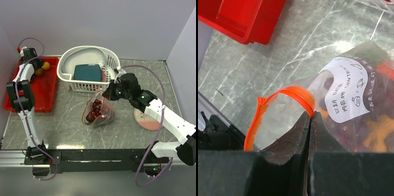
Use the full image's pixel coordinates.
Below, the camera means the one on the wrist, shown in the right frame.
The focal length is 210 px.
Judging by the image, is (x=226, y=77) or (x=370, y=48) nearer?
(x=370, y=48)

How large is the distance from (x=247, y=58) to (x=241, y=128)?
0.624 ft

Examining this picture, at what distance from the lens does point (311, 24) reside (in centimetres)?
44.4

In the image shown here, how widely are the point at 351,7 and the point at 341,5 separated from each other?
2.4 cm

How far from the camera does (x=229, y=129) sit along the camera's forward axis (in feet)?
1.901

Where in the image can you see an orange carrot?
[380, 128]

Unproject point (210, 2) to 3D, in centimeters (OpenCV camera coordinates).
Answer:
(-25.3, -28.6, 62.6)

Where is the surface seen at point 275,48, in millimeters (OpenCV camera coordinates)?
(-50, -123, 506)

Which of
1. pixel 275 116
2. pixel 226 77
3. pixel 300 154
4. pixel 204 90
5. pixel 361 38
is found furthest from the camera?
pixel 204 90

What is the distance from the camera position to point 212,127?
616mm

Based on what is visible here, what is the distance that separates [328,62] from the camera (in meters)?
0.412

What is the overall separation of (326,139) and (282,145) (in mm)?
20

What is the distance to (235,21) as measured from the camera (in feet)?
1.990

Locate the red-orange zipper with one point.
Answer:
[261,101]

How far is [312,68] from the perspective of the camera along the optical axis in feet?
1.431

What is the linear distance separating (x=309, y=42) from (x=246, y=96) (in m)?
0.230

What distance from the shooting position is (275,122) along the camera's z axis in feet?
1.609

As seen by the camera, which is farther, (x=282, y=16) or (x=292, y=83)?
(x=282, y=16)

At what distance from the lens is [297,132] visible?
0.335ft
